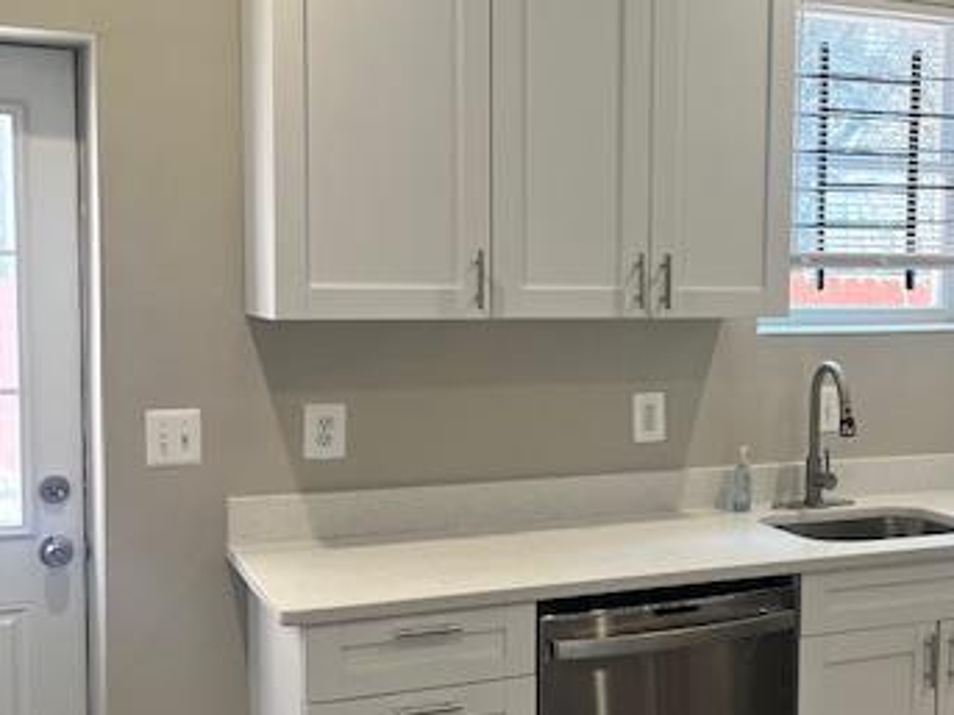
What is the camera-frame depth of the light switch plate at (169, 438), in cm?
291.4
